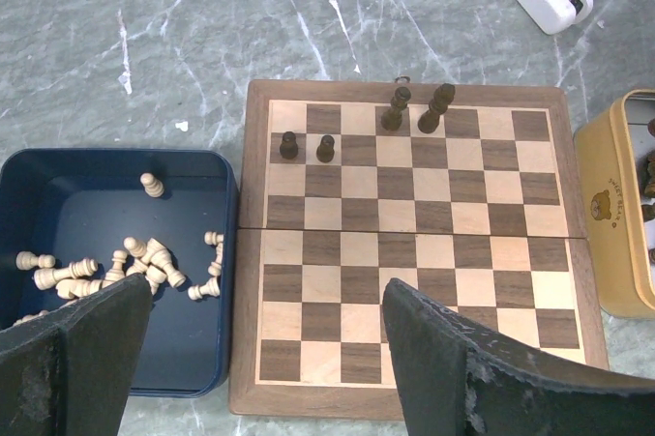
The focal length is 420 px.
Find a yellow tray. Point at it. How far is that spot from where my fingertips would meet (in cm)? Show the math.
Where the fingertips would meet: pixel (265, 283), depth ≈ 14.9 cm
Yellow tray: pixel (615, 142), depth ≈ 34.0 cm
Forward = object depth − fingertip depth = 34.0 − 14.9 = 19.1 cm
Right of the fingertips ≈ 28.1 cm
Down from the fingertips ≈ -9.3 cm
Straight-line distance = √(forward² + right² + down²) = √(19.1² + 28.1² + (-9.3)²) = 35.2 cm
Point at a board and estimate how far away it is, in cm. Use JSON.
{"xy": [441, 210], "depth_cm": 34.8}
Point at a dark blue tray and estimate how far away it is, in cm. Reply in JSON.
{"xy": [74, 203], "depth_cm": 37.8}
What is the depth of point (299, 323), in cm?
32.5
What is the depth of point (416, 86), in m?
0.38
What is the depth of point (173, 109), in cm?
40.5
